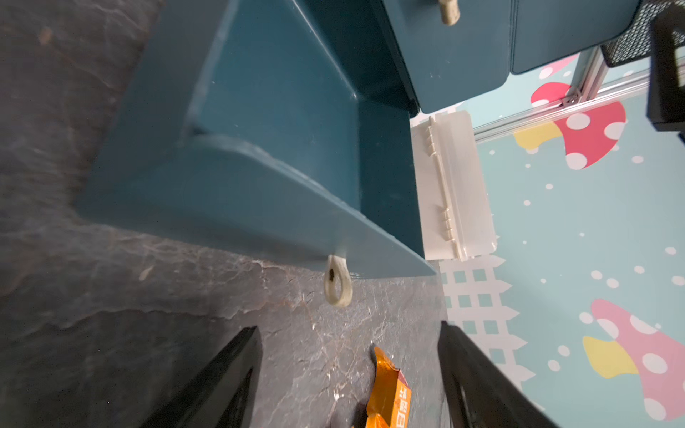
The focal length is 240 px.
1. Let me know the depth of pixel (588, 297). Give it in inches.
The depth is 21.0 inches.
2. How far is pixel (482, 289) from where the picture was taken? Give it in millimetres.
It's about 638 millimetres away.
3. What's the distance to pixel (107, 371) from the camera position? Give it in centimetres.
6.8 centimetres from the camera.
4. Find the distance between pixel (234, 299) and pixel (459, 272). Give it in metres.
They're about 0.696 metres apart.
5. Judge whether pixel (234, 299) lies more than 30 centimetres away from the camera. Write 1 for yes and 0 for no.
0
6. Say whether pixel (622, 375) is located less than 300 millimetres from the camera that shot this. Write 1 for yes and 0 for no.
0
